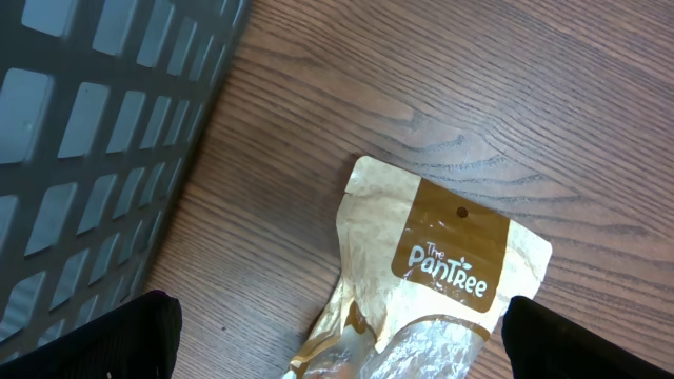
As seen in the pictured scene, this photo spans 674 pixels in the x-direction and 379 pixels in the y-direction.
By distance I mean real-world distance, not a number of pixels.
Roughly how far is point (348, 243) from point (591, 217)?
17.6cm

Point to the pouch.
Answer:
(432, 267)

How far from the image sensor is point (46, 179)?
10.5cm

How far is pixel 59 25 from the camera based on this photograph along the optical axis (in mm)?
86

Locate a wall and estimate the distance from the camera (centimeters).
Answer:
[95, 137], 11.9 centimeters

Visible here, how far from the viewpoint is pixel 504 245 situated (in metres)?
0.224

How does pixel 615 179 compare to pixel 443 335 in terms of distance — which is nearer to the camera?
pixel 443 335

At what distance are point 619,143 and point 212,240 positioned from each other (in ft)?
0.993

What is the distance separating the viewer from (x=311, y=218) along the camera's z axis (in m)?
0.257

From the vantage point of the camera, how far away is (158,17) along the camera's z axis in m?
0.123

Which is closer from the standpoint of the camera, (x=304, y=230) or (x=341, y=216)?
(x=341, y=216)

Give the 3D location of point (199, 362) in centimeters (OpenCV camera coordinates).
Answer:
(-11.5, 14.3, 28.1)

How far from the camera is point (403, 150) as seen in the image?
24.5 cm

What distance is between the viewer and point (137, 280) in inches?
9.02

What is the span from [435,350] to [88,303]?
19.6 centimetres

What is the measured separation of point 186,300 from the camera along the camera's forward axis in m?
0.273

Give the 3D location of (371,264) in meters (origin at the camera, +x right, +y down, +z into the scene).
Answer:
(0.020, 0.046, 0.212)

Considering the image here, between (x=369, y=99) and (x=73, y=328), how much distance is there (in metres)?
0.215
